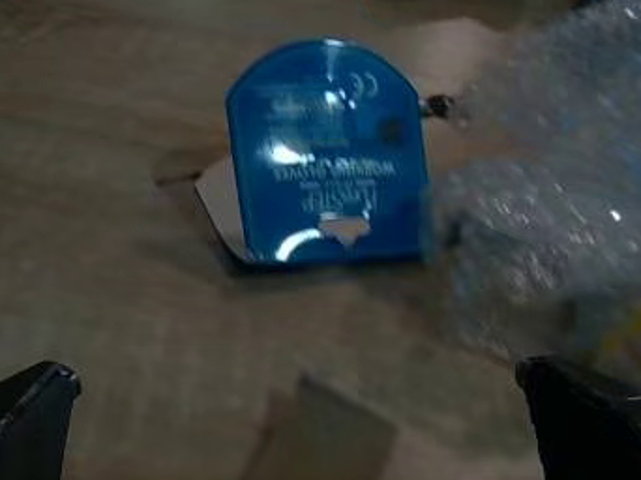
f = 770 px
(1) Work out how far the blue round packet is from the camera's viewpoint. I need it in cm.
Solution: about 26.3 cm
(2) I want to know how far the small cardboard scrap is from the camera. I need it in cm.
Solution: about 19.9 cm
(3) For a 10 cm opening, is the blue round packet narrow enough?
Solution: yep
